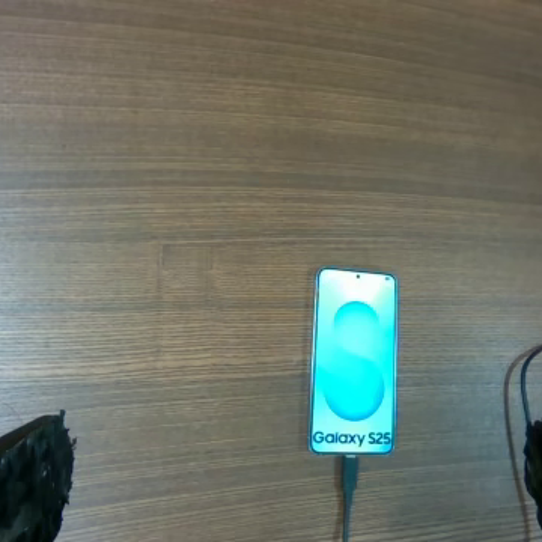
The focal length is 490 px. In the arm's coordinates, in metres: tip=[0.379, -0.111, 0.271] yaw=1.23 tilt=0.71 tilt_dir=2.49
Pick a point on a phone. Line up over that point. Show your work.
Phone: pixel (356, 301)
Spot straight below the gripper: (208, 393)
Offset right in the image ≈ 0.115 m
Offset up in the image ≈ 0.074 m
Image right, in the arm's axes = (cos(yaw), sin(yaw)) = (cos(1.23), sin(1.23)) = (0.334, 0.942)
Image up, in the arm's axes = (-sin(yaw), cos(yaw)) = (-0.942, 0.334)
Move = offset right × image right + offset up × image up = 0.115 × (0.334, 0.942) + 0.074 × (-0.942, 0.334) = (-0.031, 0.133) m
New position = tip + move = (0.379, -0.111) + (-0.031, 0.133) = (0.348, 0.022) m
Length of the move = √((-0.031)² + 0.133²) = 0.137 m
Lined up already (within 0.02 m)? 0.137 ≥ 0.02, so no
